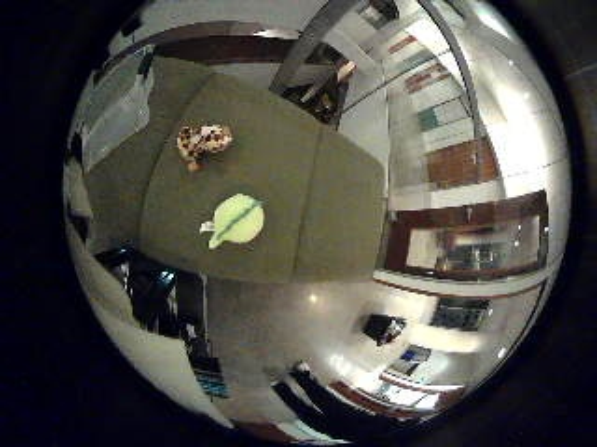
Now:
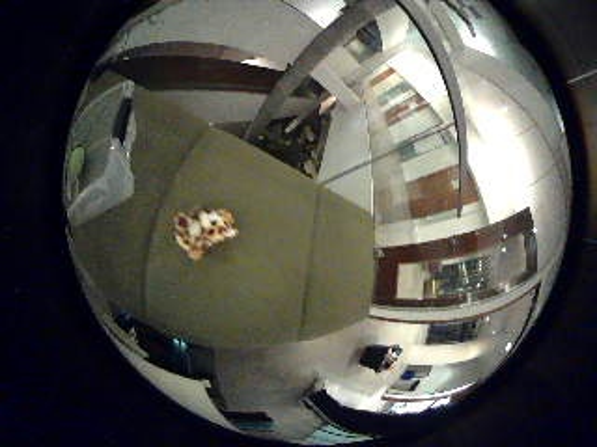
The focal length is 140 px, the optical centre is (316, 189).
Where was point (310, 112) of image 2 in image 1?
[326, 80]
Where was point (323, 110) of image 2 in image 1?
[340, 79]
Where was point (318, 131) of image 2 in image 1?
[335, 99]
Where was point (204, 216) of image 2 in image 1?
[204, 128]
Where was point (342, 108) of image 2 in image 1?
[359, 75]
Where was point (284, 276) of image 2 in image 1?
[280, 200]
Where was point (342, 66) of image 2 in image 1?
[357, 32]
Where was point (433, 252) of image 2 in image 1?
[448, 220]
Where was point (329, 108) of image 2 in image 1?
[346, 76]
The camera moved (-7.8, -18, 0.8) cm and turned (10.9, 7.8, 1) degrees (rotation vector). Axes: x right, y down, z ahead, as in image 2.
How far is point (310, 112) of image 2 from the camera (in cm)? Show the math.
In image 1: (326, 80)
Lens distortion: too large to triangulate
Estimated depth ≈ 563.0 cm
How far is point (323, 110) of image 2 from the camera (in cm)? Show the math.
In image 1: (340, 79)
Lens distortion: too large to triangulate
Estimated depth ≈ 550.1 cm
